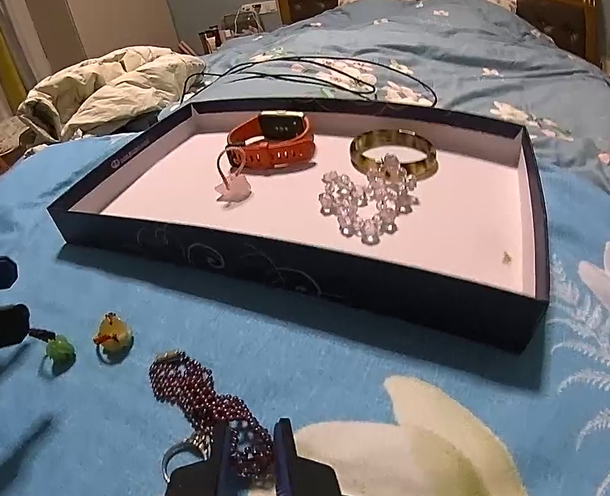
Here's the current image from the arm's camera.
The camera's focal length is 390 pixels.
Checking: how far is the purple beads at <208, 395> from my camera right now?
14.1 centimetres
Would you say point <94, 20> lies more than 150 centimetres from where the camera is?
Yes
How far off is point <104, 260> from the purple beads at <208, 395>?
13.5 centimetres
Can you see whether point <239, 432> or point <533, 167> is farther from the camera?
Point <533, 167>
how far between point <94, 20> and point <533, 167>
272.6 centimetres
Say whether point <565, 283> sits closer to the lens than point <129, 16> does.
Yes
